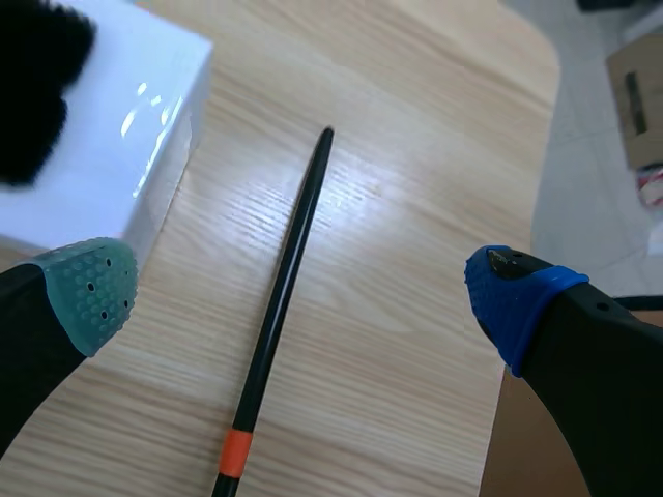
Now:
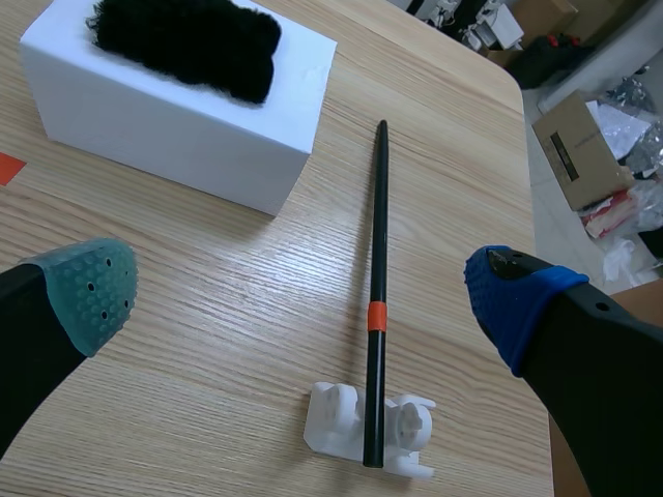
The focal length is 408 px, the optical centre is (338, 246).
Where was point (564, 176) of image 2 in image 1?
[629, 127]
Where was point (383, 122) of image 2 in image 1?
[328, 132]
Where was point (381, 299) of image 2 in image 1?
[248, 427]
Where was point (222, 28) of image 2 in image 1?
out of view
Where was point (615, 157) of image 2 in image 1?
out of view
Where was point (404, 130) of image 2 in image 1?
[360, 139]
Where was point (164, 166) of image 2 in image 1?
out of view
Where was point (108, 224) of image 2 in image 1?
out of view
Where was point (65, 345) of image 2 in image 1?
on the gripper
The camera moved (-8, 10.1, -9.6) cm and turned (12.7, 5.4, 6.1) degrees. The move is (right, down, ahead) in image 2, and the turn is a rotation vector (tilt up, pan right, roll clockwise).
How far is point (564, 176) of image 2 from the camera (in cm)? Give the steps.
Same point in image 1: (629, 127)
Lens distortion: small
Without the rotation = (629, 127) rotated by (-12.7, -5.4, -6.1) degrees = (556, 199)
Parallax in y = 199 - 176 = 23 px
Pixels from centre = 199 - 246 = -47 px
Depth = (focal length * move down - pixels from centre * move ahead) / parallax = (408 * 10.1 - (-47) * (-9.6)) / 23 = (4120.8 - 451.2) / 23 = 3669.6 / 23 = 159.5 cm
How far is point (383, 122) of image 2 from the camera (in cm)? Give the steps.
Same point in image 1: (328, 132)
Lens distortion: small
Without the rotation = (328, 132) rotated by (-12.7, -5.4, -6.1) degrees = (283, 228)
Parallax in y = 228 - 122 = 106 px
Pixels from centre = 228 - 246 = -18 px
Depth = (focal length * move down - pixels from centre * move ahead) / parallax = (408 * 10.1 - (-18) * (-9.6)) / 106 = (4120.8 - 172.8) / 106 = 3948 / 106 = 37.2 cm
